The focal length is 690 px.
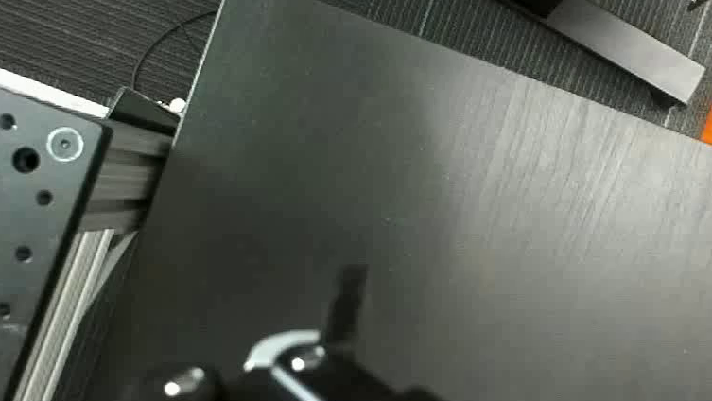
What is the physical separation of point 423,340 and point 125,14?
3.308ft

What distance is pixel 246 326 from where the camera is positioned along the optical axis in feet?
1.31

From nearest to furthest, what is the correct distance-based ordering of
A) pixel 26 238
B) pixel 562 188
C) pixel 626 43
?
pixel 26 238 < pixel 562 188 < pixel 626 43

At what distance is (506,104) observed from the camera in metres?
0.40

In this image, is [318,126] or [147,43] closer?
[318,126]

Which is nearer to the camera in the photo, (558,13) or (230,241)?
(230,241)

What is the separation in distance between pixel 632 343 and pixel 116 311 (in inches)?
11.68

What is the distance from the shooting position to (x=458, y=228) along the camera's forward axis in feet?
1.31

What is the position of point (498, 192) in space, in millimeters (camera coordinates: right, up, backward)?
(84, 5, -401)

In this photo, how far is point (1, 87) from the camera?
325 millimetres

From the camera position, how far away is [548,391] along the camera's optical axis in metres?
0.40

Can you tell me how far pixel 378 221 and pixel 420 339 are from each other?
73 millimetres

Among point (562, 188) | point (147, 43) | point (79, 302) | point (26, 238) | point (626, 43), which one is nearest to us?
point (26, 238)

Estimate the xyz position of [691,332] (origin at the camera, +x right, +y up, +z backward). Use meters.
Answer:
(0.200, -0.079, -0.395)

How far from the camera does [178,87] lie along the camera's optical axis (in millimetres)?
1221

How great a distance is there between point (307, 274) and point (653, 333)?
0.21 meters

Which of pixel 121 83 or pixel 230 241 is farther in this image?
pixel 121 83

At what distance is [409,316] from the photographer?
1.311 ft

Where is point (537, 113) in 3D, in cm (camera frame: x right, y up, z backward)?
(10.7, 5.2, -40.1)

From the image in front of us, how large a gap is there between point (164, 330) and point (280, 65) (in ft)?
0.54

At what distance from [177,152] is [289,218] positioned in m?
0.07

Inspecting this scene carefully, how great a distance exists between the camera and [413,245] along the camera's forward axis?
0.40 m

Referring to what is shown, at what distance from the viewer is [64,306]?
1.092 ft
